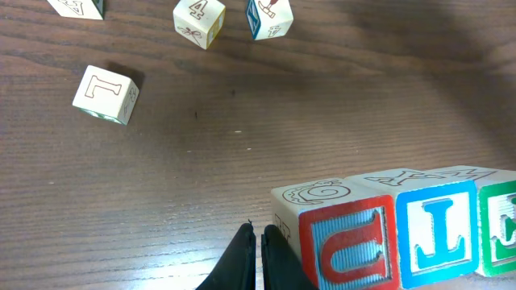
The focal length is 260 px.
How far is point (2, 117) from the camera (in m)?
0.187
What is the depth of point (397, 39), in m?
0.281
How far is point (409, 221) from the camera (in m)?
0.088
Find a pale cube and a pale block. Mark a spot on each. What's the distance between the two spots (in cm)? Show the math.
Pale cube: pixel (86, 12), depth: about 20.1 cm
Pale block: pixel (108, 92), depth: about 17.9 cm
Difference across the image: about 7.3 cm
Depth difference = 20.1 - 17.9 = 2.2 cm
Distance = sqrt(difference across the image^2 + depth difference^2) = sqrt(7.3^2 + 2.2^2) = 7.6 cm
